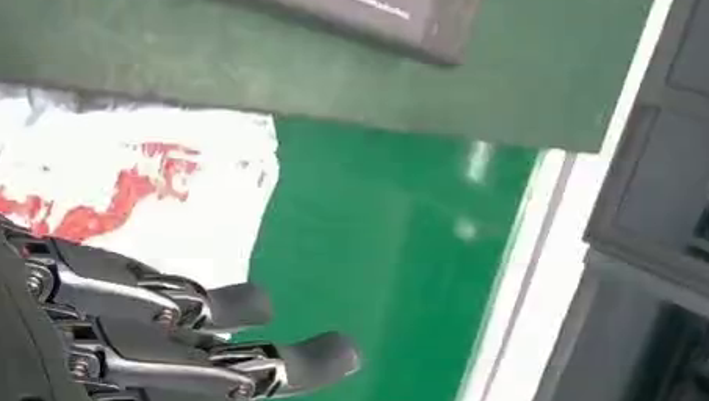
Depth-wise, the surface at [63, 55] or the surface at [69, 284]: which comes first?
surface at [69, 284]
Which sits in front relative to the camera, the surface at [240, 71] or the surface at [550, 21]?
surface at [240, 71]
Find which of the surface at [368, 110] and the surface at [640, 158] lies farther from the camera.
surface at [640, 158]
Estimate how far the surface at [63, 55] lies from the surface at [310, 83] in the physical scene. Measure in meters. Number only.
0.132
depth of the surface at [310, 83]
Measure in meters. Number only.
0.353
